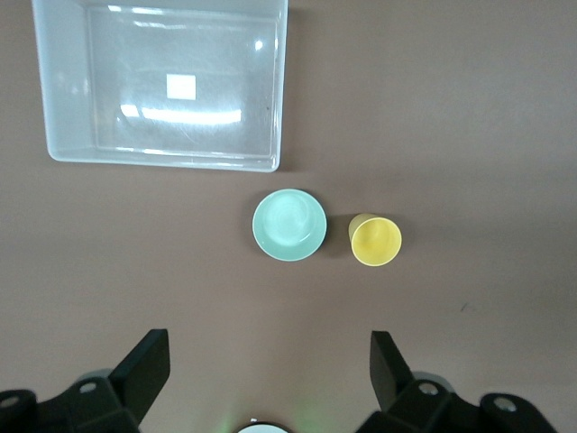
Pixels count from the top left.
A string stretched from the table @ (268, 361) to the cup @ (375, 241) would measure 31.2 centimetres.
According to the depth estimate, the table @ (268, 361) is 66.4 centimetres from the camera.
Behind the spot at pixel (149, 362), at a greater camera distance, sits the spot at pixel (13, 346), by 51.7 centimetres.
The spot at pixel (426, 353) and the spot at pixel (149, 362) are 65.2 centimetres apart.
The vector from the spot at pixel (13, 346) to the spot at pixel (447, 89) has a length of 89.5 centimetres.
